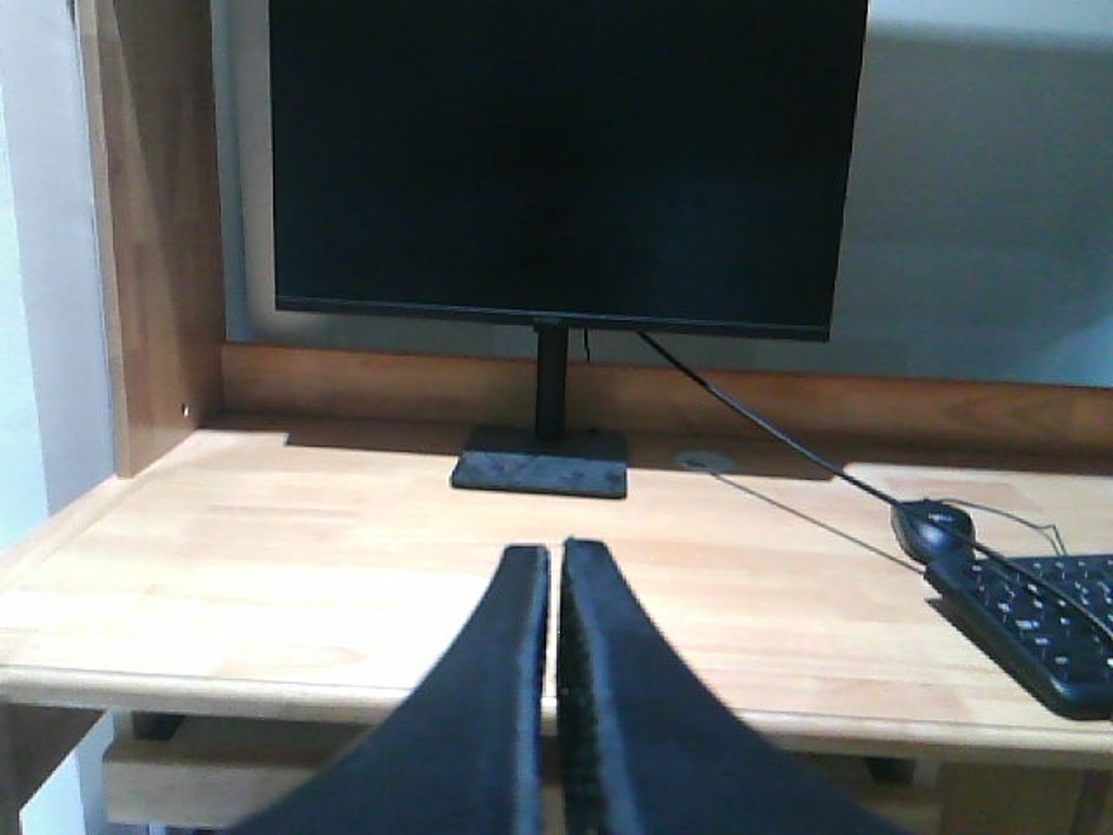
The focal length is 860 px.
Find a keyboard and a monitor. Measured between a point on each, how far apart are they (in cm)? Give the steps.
Keyboard: pixel (1046, 627), depth ≈ 59.3 cm
Monitor: pixel (566, 164), depth ≈ 82.9 cm
Difference across the image ≈ 49.6 cm
Depth difference = 82.9 − 59.3 = 23.6 cm
Distance = √(difference across the image² + depth difference²) = √(49.6² + 23.6²) = 54.9 cm
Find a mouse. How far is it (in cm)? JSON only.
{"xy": [936, 522], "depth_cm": 72.5}
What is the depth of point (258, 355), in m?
1.00
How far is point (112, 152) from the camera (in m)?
0.76
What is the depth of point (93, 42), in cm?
72.2
